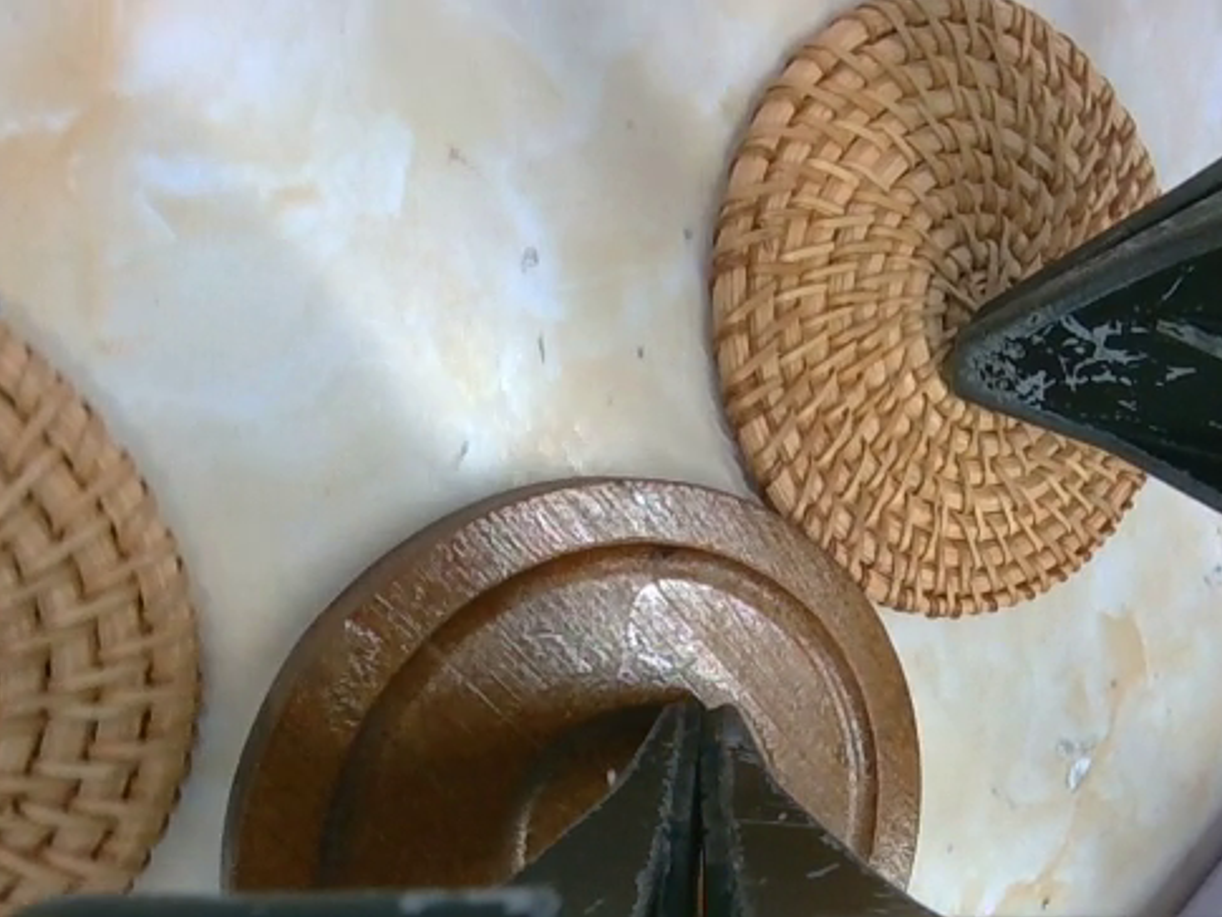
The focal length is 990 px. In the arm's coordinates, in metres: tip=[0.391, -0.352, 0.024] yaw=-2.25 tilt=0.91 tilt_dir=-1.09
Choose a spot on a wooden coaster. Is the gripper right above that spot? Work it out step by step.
Wooden coaster: at (485, 678)
Spot straight below the gripper: (678, 721)
Offset right in the picture ≈ -0.034 m
Offset up in the picture ≈ 0.010 m
Picture right, in the arm's axes = (cos(yaw), sin(yaw)) = (cos(-2.25), sin(-2.25)) = (-0.628, -0.778)
Picture up, in the arm's axes = (-sin(yaw), cos(yaw)) = (0.778, -0.628)
Move = offset right * picture right + offset up * picture up = -0.034 * (-0.628, -0.778) + 0.010 * (0.778, -0.628) = (0.029, 0.020) m
New position = tip + move = (0.391, -0.352) + (0.029, 0.020) = (0.420, -0.332) m
Length of the move = sqrt(0.029^2 + 0.020^2) = 0.035 m
Lined up (within 0.02 m)? 0.035 >= 0.02, so no
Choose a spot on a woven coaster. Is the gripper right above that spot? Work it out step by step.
Woven coaster: at (938, 147)
Spot straight below the gripper: (678, 721)
Offset right in the picture ≈ 0.044 m
Offset up in the picture ≈ 0.093 m
Picture right, in the arm's axes = (cos(yaw), sin(yaw)) = (cos(-2.25), sin(-2.25)) = (-0.628, -0.778)
Picture up, in the arm's axes = (-sin(yaw), cos(yaw)) = (0.778, -0.628)
Move = offset right * picture right + offset up * picture up = 0.044 * (-0.628, -0.778) + 0.093 * (0.778, -0.628) = (0.045, -0.093) m
New position = tip + move = (0.391, -0.352) + (0.045, -0.093) = (0.436, -0.445) m
Length of the move = sqrt(0.045^2 + (-0.093)^2) = 0.103 m
Lined up (within 0.02 m)? 0.103 >= 0.02, so no
